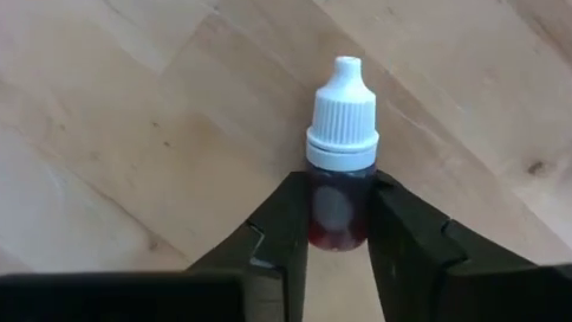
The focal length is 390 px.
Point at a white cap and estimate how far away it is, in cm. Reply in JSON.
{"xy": [340, 134], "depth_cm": 8.9}
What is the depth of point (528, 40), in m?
0.095
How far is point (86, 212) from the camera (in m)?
0.126
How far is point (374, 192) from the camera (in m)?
0.098
